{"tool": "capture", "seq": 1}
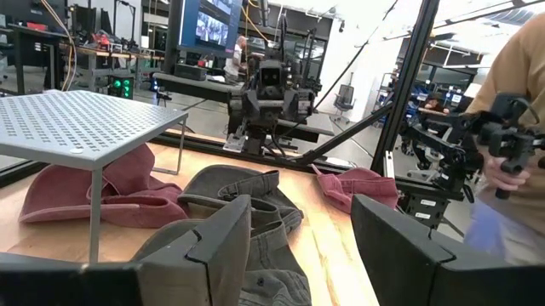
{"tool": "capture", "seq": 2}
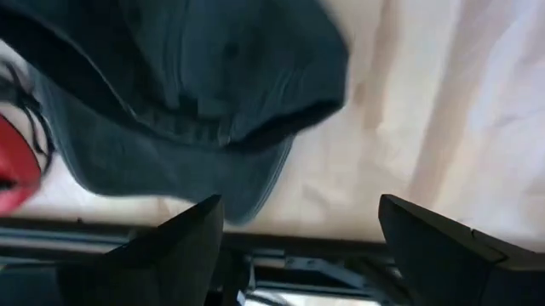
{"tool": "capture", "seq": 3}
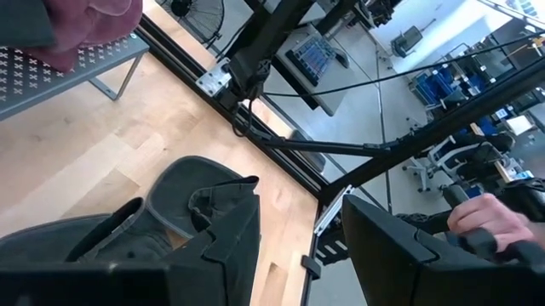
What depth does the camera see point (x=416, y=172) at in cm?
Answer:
441.6 cm
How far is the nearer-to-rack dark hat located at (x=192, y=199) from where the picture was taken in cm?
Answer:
48.4 cm
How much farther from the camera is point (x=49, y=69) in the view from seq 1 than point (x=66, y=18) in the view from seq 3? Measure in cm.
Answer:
340.7 cm
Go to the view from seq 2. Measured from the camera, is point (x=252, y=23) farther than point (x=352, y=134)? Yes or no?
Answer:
No
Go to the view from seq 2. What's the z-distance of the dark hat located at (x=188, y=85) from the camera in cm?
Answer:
21.4 cm
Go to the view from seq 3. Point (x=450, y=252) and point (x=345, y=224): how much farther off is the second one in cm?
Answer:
4.0 cm
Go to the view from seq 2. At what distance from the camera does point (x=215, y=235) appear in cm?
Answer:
9.4 cm
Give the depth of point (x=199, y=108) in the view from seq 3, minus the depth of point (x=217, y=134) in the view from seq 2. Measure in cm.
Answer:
42.5 cm
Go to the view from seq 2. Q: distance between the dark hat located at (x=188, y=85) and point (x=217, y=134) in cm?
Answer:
4.4 cm
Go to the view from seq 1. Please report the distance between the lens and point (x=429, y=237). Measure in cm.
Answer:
6.9 cm
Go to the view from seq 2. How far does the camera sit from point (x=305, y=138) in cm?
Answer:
23.9 cm
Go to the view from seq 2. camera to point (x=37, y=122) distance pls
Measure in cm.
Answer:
25.7 cm
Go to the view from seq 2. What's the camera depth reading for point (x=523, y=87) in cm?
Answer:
19.5 cm
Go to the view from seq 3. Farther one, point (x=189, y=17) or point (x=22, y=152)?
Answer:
Point (x=189, y=17)
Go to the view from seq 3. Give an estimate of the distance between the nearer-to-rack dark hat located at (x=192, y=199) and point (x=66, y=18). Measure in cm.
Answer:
31.0 cm
